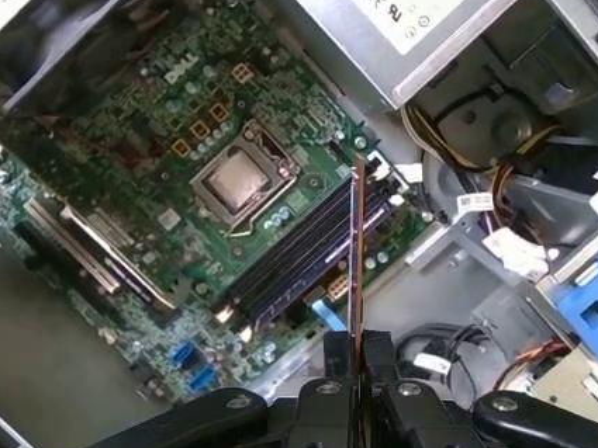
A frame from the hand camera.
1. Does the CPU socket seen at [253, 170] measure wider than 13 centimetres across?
no
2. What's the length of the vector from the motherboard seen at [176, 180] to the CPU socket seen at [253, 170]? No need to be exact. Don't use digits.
six centimetres
